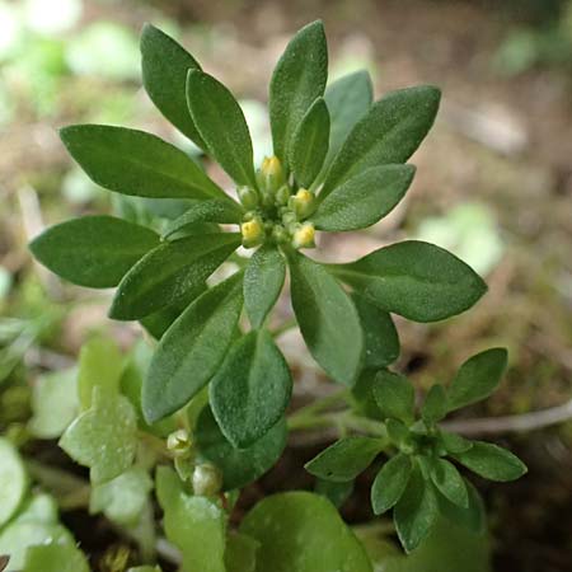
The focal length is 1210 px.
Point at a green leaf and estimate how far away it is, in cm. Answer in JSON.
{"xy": [136, 163], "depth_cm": 9.0}
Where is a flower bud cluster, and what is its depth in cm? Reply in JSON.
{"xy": [276, 210], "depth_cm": 9.4}
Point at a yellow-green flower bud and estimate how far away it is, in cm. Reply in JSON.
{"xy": [206, 479], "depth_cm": 9.3}
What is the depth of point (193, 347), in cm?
8.8
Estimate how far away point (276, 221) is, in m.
0.093
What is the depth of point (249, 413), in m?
0.086
